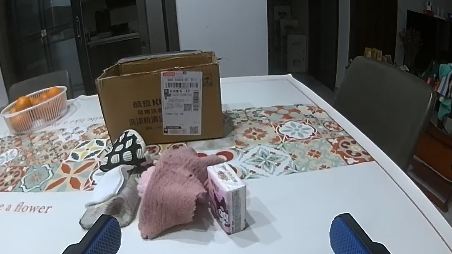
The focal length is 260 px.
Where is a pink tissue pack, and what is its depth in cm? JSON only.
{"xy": [228, 198], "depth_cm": 26.6}
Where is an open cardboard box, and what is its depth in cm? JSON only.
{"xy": [160, 103], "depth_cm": 45.6}
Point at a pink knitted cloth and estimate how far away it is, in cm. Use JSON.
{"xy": [175, 189], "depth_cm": 28.5}
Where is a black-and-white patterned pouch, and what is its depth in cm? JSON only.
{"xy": [126, 153], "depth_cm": 39.7}
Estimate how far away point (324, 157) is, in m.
0.42
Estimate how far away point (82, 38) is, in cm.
155.5
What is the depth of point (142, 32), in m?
1.73
